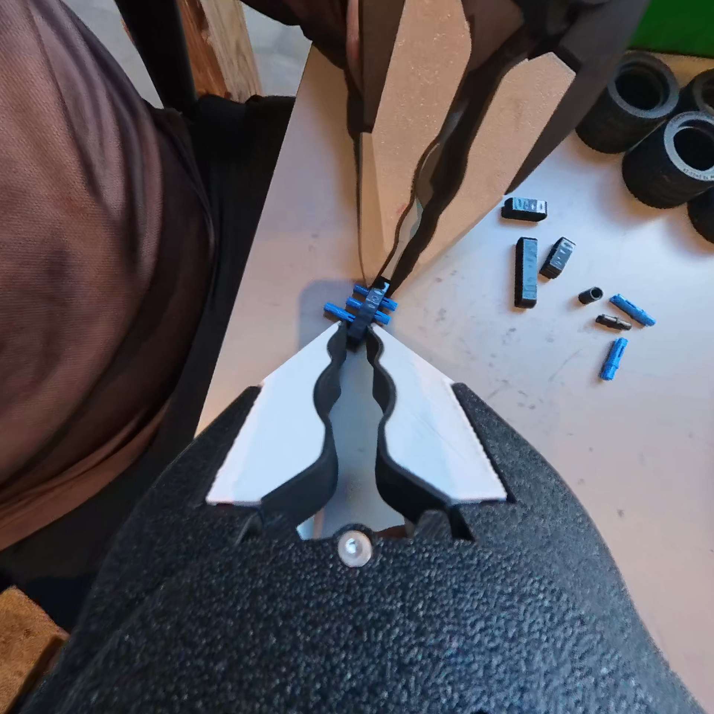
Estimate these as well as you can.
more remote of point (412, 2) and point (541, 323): Point (541, 323)
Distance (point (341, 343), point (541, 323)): 11.1 centimetres
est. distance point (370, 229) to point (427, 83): 5.0 centimetres
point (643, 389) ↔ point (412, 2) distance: 19.6 centimetres
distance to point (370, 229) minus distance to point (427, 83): 3.0 centimetres
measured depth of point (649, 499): 15.0 centimetres
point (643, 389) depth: 15.9 centimetres
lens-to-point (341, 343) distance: 13.0 centimetres
